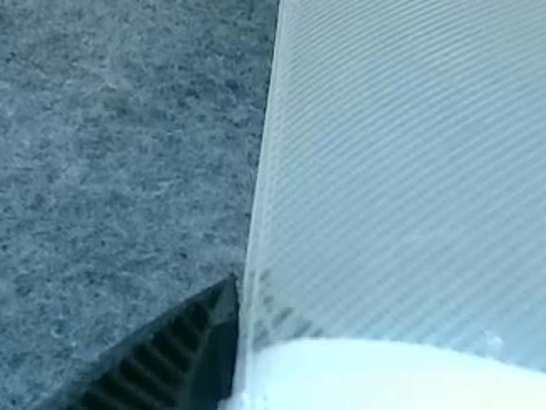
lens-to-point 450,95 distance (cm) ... 21.7
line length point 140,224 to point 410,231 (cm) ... 7.8
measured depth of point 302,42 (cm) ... 22.9
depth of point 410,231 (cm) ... 19.8
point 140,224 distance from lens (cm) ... 21.9
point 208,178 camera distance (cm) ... 22.3
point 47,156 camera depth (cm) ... 22.9
